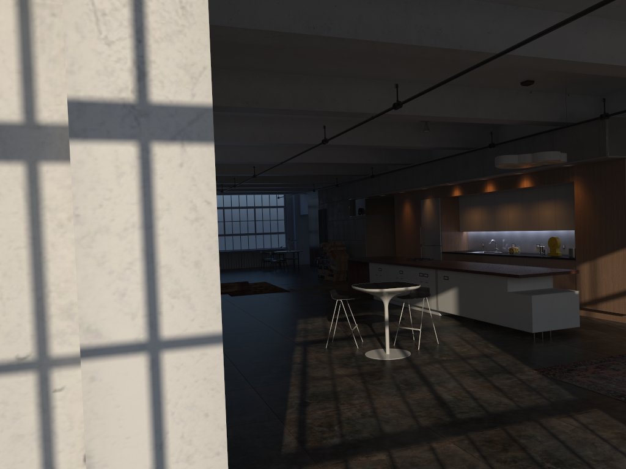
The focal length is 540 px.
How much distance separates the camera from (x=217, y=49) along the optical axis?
658 cm

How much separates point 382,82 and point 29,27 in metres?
7.08

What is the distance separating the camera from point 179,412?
5.40 ft

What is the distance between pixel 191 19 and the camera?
164 centimetres

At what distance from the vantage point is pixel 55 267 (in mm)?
1638

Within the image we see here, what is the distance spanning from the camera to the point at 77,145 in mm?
1533

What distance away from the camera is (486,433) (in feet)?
14.6

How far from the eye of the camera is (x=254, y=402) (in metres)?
5.52

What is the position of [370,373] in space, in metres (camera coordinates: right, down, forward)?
(0.41, 1.51, 6.44)

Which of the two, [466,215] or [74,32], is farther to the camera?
[466,215]

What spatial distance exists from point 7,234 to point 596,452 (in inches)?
161

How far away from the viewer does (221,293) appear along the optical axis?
1544 cm

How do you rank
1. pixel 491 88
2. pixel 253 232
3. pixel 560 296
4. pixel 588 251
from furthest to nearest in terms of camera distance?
pixel 253 232, pixel 588 251, pixel 491 88, pixel 560 296

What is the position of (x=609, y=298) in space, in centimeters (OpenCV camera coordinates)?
(463, 88, 917)

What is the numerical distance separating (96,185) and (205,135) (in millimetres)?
347

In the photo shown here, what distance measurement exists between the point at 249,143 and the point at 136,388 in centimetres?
940

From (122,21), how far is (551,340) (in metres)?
7.61

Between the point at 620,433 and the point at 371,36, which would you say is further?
the point at 371,36

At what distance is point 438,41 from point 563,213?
263 inches

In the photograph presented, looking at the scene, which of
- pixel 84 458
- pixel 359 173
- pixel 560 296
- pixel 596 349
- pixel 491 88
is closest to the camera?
pixel 84 458

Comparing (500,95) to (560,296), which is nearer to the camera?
(560,296)

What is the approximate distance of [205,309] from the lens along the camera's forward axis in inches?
65.7

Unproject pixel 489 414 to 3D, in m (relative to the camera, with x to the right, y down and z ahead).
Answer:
(1.40, 1.53, 4.92)
